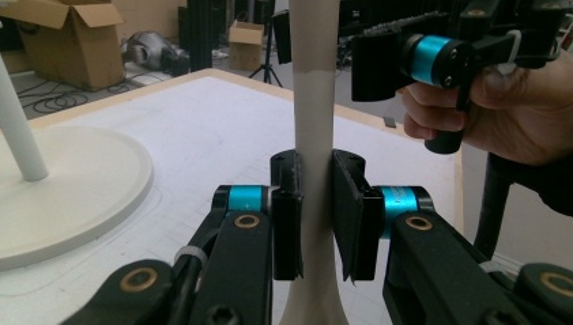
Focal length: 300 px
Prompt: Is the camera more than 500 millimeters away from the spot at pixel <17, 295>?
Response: No

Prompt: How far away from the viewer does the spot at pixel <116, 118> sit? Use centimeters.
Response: 43 centimeters

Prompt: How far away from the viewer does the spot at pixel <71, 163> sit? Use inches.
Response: 12 inches

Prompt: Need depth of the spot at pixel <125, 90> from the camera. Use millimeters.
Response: 2026 millimeters

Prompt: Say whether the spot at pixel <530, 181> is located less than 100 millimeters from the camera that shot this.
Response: No

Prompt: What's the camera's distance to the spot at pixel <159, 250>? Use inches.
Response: 10 inches

